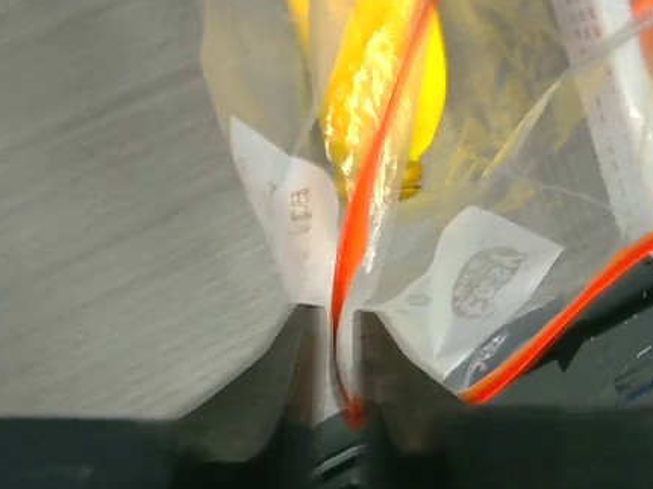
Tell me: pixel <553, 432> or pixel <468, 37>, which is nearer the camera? Pixel <553, 432> is closer.
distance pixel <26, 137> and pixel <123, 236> Around 7.2 centimeters, point to point.
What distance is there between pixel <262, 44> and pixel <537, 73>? ~16.5 centimeters
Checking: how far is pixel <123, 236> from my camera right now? I'd say 33.8 centimeters.
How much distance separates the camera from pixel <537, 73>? I'd estimate 35.5 centimeters.
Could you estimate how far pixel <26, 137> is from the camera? Its depth is about 31.9 centimeters.
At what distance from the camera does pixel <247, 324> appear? Looks like 36.3 centimeters.
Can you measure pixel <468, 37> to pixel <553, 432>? ~35.9 centimeters
